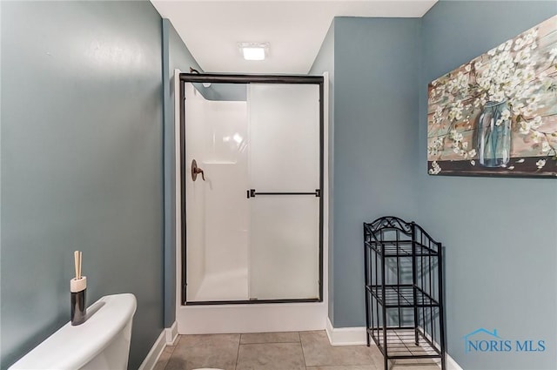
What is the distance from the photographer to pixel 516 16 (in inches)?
47.7

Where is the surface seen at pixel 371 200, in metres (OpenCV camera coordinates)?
(0.68, 0.12, 1.99)

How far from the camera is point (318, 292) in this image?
2236 millimetres

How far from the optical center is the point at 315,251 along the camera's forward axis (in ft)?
7.39

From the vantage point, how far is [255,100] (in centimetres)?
221

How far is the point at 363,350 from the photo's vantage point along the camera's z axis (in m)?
1.94

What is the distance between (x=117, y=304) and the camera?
109 centimetres

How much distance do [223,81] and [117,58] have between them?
852 millimetres

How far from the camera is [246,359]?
1857mm

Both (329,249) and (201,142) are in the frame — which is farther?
(201,142)

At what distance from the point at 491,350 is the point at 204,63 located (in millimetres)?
3149

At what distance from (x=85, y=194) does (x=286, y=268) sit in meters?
1.58

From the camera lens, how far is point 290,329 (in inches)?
85.4

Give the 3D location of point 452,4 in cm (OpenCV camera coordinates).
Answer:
(106, -110, 165)

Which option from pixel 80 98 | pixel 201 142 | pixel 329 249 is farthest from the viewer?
pixel 201 142

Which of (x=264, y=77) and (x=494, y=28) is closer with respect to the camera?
(x=494, y=28)

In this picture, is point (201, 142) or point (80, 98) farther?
point (201, 142)

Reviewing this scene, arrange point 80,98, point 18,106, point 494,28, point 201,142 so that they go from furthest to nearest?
point 201,142
point 494,28
point 80,98
point 18,106

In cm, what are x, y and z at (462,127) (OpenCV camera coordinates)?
(102, -32, 150)

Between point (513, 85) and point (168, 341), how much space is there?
101 inches

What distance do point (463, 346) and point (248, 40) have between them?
2653 mm

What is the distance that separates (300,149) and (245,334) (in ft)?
5.07

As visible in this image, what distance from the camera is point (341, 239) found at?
2.00m
